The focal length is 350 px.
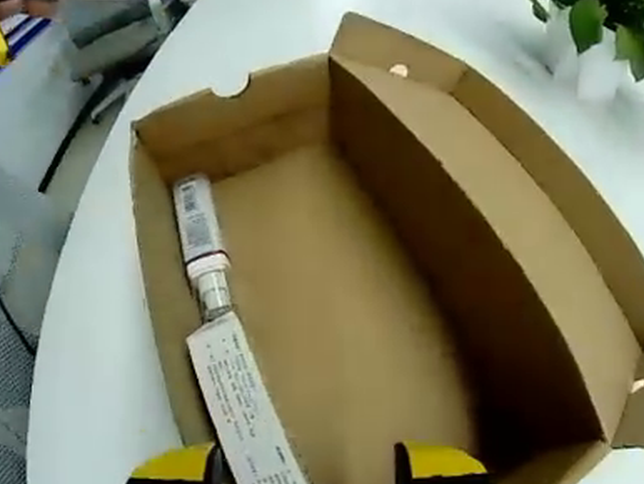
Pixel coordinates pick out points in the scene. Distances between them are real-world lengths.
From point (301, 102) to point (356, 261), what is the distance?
130mm

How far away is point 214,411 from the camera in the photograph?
12.9 centimetres

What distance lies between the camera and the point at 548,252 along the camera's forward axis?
0.166m

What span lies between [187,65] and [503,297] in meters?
0.481

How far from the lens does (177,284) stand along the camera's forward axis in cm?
18.7

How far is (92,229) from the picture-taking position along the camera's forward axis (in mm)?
276

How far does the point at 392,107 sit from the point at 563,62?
1.321 feet

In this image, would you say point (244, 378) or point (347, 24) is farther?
point (347, 24)

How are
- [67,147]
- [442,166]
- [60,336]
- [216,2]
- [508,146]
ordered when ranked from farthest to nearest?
[67,147], [216,2], [508,146], [60,336], [442,166]

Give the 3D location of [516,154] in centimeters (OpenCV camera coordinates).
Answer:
(16.7, -8.1, 26.6)

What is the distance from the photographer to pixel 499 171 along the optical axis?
0.217m

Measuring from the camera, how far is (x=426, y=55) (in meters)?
0.275

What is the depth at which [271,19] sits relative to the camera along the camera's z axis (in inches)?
20.11

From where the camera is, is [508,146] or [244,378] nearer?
[244,378]

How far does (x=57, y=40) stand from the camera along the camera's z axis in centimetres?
121.5

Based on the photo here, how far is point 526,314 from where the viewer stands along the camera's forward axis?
0.451 feet

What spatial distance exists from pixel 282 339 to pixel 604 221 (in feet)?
0.833

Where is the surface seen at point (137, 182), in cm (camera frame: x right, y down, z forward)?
(-10.7, -3.8, 18.5)

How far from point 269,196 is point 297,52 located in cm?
26.5

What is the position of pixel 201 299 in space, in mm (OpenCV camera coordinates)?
(-74, 34, 205)

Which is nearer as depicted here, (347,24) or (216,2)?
(347,24)

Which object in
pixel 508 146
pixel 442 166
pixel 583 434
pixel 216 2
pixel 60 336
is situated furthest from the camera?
pixel 216 2

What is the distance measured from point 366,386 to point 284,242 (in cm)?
11.4
